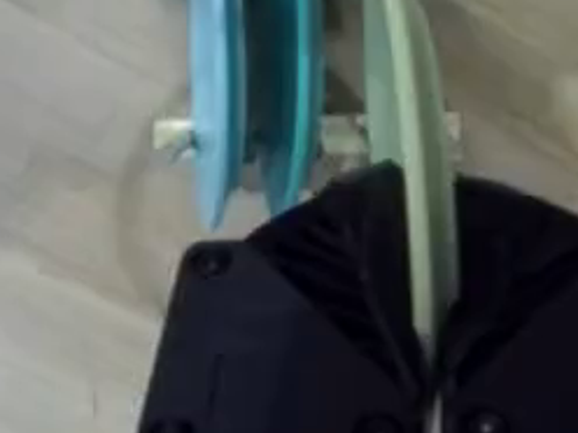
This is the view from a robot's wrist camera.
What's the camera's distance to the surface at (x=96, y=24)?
14.2in
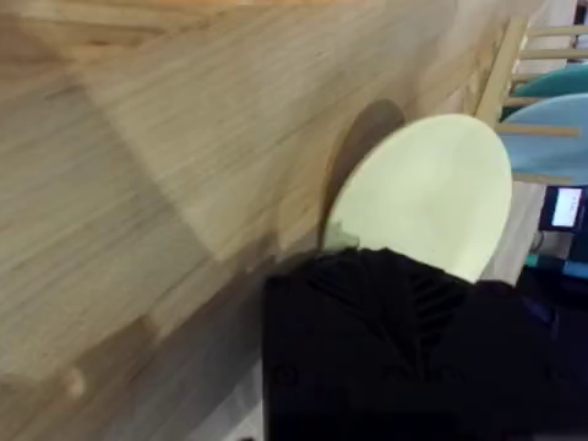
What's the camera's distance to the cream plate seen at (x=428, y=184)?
8.1in
